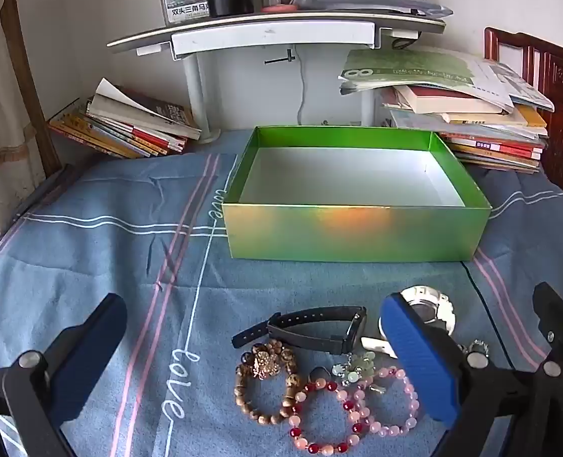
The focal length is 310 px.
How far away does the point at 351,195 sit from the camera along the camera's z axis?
0.41 meters

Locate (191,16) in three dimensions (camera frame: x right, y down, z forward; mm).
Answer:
(-135, -333, 390)

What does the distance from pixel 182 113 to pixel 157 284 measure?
0.42m

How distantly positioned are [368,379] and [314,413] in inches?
1.92

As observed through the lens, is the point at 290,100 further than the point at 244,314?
Yes

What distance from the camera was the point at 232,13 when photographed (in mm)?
339

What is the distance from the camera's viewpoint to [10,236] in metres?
0.37

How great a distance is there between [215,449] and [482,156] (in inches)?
21.70

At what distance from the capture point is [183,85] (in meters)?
0.60

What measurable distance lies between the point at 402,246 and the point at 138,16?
655mm

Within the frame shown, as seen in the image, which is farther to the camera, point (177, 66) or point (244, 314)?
point (177, 66)

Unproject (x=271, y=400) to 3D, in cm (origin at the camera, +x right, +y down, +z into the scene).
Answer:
(-0.5, 13.2, 21.1)

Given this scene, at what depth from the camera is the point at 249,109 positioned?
64.4 centimetres

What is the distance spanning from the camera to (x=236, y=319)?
27.2 centimetres

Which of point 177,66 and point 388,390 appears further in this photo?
point 177,66

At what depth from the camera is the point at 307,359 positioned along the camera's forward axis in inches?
9.38

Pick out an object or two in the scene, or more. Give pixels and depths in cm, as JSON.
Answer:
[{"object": "blue cloth", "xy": [92, 250], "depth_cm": 34.8}, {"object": "shiny green box", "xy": [353, 235], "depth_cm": 29.4}]

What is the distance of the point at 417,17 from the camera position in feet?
0.96
